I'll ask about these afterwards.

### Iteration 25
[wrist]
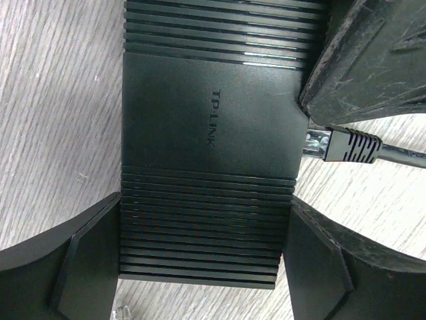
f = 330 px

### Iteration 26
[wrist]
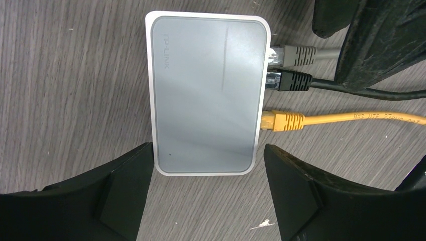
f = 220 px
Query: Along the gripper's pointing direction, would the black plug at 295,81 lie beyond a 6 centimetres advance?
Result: no
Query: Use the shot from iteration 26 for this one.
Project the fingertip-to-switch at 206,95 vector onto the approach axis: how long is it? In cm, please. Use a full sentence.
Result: Ignoring sideways offset, the switch at 206,95 is ahead of the fingertips along the approach axis by 1.4 centimetres.
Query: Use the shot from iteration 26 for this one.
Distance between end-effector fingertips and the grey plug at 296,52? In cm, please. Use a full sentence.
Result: The grey plug at 296,52 lies roughly 8.4 centimetres from the fingertips.
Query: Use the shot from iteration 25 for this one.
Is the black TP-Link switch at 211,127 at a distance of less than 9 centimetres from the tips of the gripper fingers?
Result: yes
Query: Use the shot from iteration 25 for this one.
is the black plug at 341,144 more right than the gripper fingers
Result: yes
